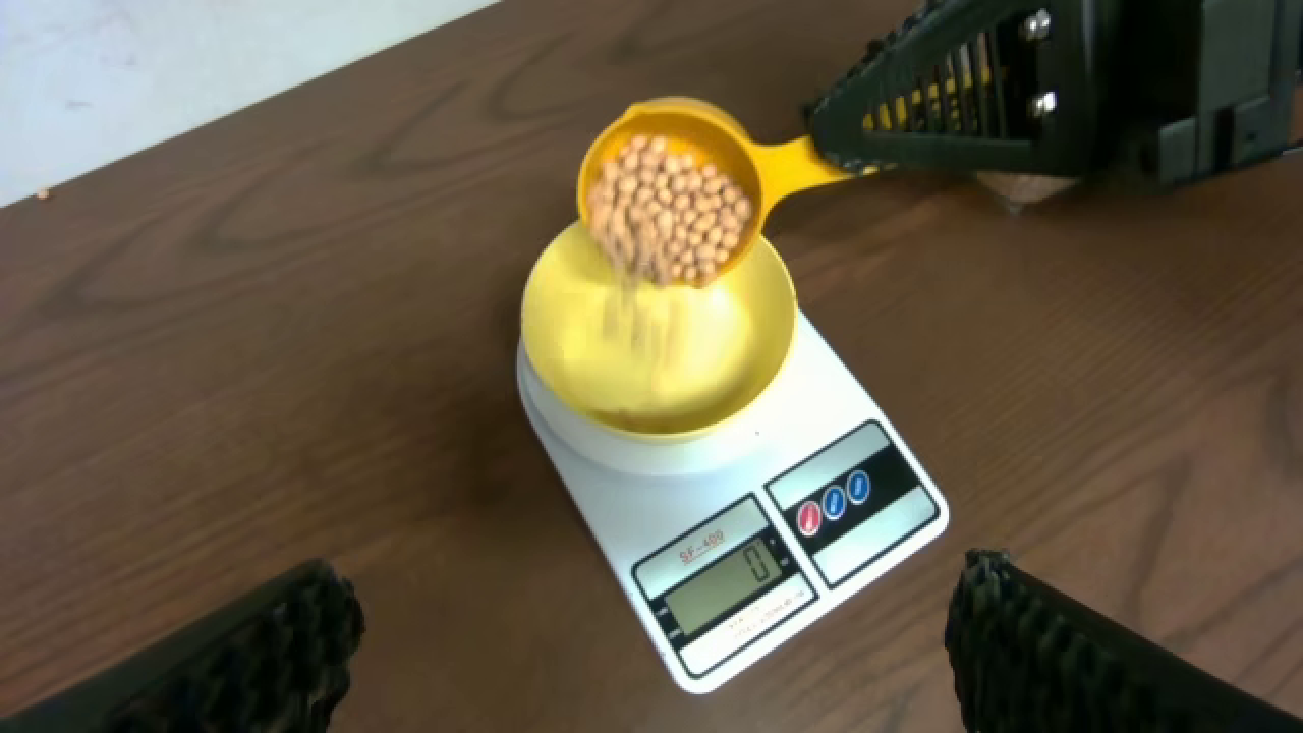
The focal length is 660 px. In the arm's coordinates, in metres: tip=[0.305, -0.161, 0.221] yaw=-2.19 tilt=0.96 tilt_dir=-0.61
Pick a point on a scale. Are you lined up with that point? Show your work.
Scale: at (754, 518)
Spot straight below the gripper: (654, 687)
Gap right in the image ~ 0.046 m
Gap up in the image ~ 0.071 m
Image right, in the arm's axes = (cos(yaw), sin(yaw)) = (cos(-2.19), sin(-2.19)) = (-0.580, -0.814)
Image up, in the arm's axes = (-sin(yaw), cos(yaw)) = (0.814, -0.580)
Move = gap right * image right + gap up * image up = 0.046 * (-0.580, -0.814) + 0.071 * (0.814, -0.580) = (0.031, -0.079) m
New position = tip + move = (0.305, -0.161) + (0.031, -0.079) = (0.336, -0.240) m
Length of the move = sqrt(0.031**2 + (-0.079)**2) = 0.085 m
Lined up (within 0.02 m)? 0.085 >= 0.02, so no
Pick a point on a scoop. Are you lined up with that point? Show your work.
Scoop: at (784, 170)
Spot straight below the gripper: (654, 687)
Gap right in the image ~ 0.042 m
Gap up in the image ~ 0.141 m
Image right, in the arm's axes = (cos(yaw), sin(yaw)) = (cos(-2.19), sin(-2.19)) = (-0.580, -0.814)
Image up, in the arm's axes = (-sin(yaw), cos(yaw)) = (0.814, -0.580)
Move = gap right * image right + gap up * image up = 0.042 * (-0.580, -0.814) + 0.141 * (0.814, -0.580) = (0.090, -0.116) m
New position = tip + move = (0.305, -0.161) + (0.090, -0.116) = (0.395, -0.277) m
Length of the move = sqrt(0.090**2 + (-0.116)**2) = 0.147 m
Lined up (within 0.02 m)? 0.147 >= 0.02, so no
